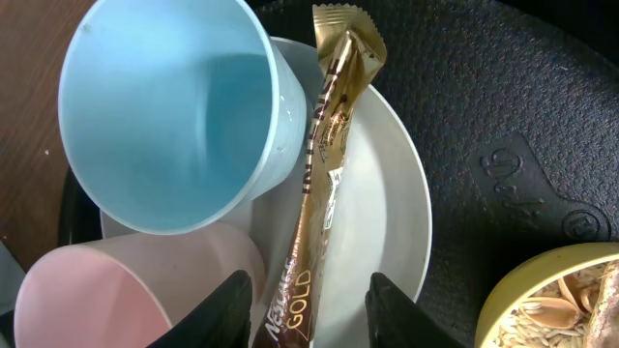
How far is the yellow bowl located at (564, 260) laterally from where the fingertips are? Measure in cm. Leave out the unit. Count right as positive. +10.3
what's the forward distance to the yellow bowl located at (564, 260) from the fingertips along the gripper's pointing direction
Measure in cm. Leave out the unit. 2.8
